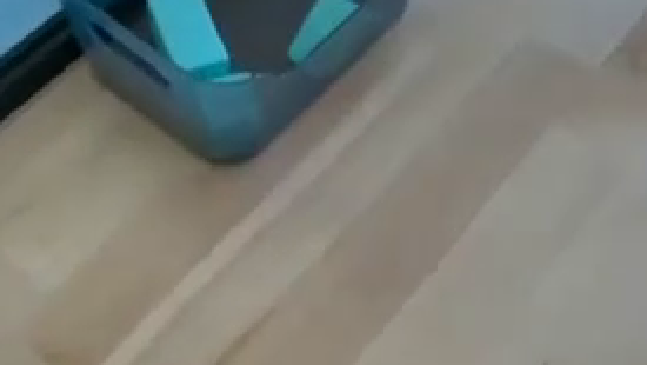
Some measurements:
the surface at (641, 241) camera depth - 43.1 cm
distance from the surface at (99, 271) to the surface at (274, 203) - 10.1 cm
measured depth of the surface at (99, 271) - 38.8 cm
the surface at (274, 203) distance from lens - 42.1 cm
